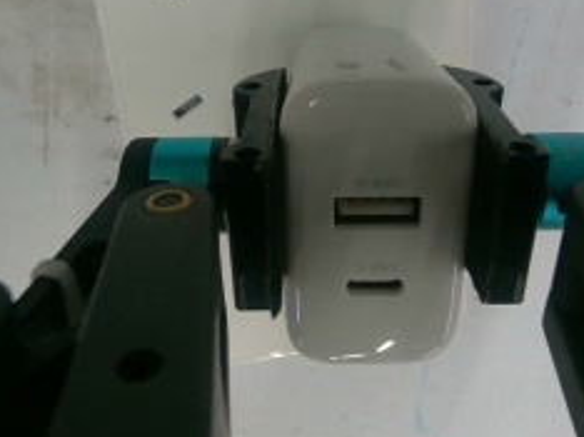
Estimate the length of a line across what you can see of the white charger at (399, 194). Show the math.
Real size ≈ 2.4 cm
Opposite edges: (288, 194), (467, 194)
Size in the image = 467 - 288 = 179 px
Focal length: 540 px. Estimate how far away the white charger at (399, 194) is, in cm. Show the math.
Distance from the camera = focal length × real size / size in the image = 540 × 2.4 / 179 = 7.2 cm
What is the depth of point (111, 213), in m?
0.07
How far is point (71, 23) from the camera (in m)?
0.15
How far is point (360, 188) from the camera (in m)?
0.07
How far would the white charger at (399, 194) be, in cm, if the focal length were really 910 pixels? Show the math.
Distance from the camera = focal length × real size / size in the image = 910 × 2.4 / 179 = 12.2 cm
